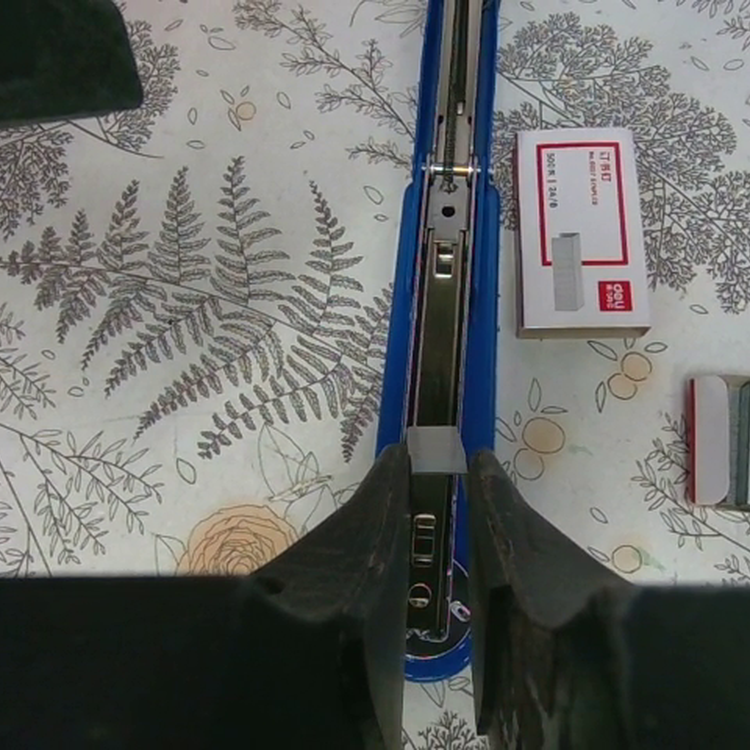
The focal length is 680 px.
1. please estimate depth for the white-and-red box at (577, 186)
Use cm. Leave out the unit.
21.5
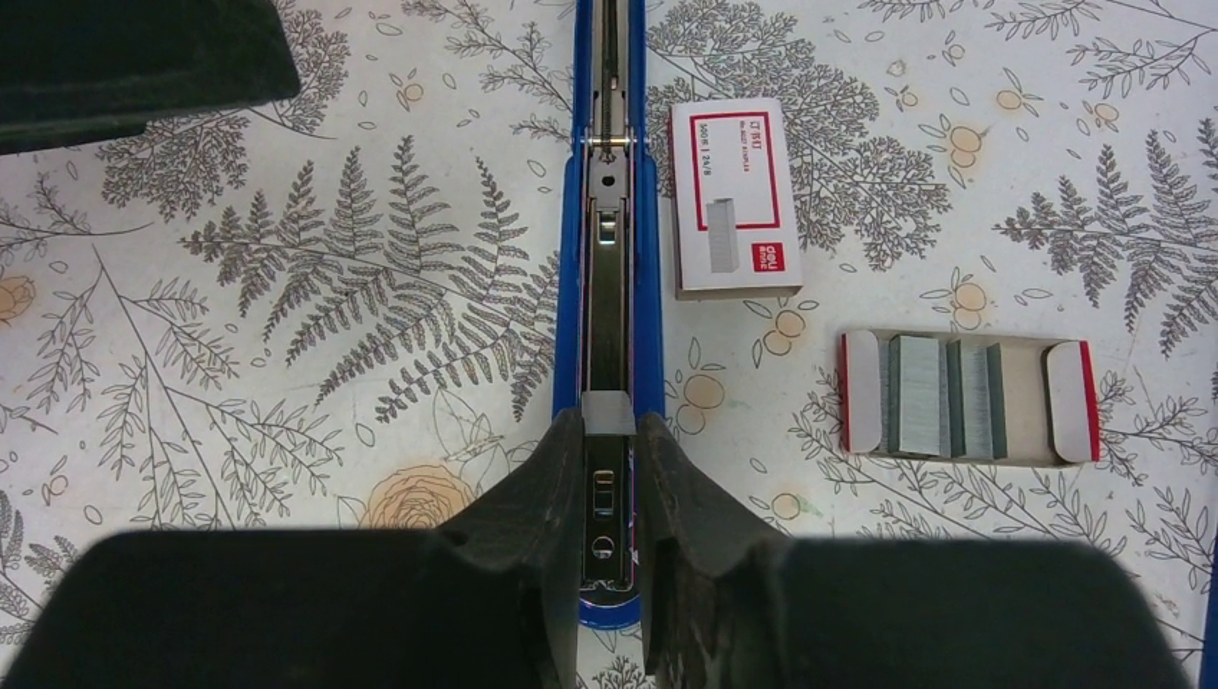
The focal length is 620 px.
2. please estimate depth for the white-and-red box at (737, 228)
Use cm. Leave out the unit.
20.1
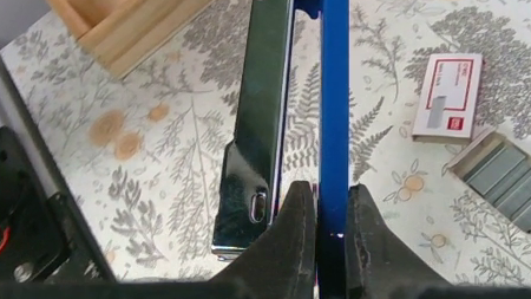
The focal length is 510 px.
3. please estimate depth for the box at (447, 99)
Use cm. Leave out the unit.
34.7
